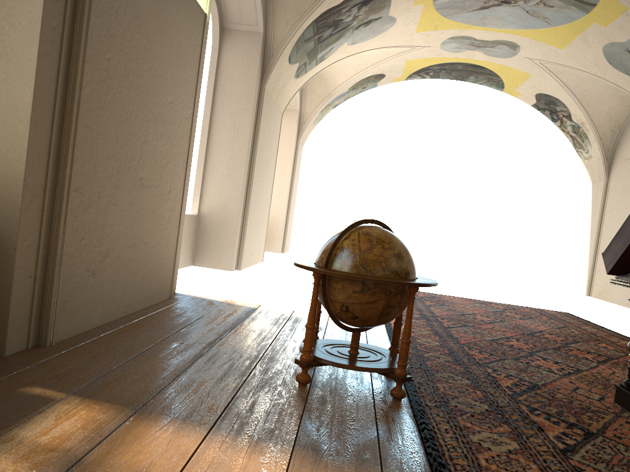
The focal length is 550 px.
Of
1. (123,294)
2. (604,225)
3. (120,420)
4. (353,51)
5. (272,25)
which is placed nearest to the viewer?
(120,420)

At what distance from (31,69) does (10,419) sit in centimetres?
255

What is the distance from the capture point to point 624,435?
4266 mm

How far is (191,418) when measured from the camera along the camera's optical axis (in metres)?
3.48

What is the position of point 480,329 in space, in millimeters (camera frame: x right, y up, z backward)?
(2591, -1291, -8555)

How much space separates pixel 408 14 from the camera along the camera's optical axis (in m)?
14.4

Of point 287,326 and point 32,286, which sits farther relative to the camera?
point 287,326

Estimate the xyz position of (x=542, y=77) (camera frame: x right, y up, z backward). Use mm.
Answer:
(7570, 5623, -18115)

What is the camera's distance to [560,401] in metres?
4.98

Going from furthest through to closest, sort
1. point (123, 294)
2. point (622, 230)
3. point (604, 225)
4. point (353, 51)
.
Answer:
1. point (604, 225)
2. point (353, 51)
3. point (123, 294)
4. point (622, 230)

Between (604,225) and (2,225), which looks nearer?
(2,225)

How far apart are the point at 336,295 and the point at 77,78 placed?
110 inches

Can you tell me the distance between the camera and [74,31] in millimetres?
4466

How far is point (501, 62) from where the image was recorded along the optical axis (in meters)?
18.2

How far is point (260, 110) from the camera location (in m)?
12.3

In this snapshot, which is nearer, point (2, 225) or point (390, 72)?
point (2, 225)

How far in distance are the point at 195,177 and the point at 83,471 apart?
9.75m

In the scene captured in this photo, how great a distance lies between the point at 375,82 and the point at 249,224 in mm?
10398

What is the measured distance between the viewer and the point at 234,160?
470 inches

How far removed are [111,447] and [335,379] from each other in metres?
2.26

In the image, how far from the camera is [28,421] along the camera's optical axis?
3119 millimetres

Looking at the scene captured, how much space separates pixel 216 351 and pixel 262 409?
4.83ft

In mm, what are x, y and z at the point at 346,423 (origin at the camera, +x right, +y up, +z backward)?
(219, -1222, -3766)
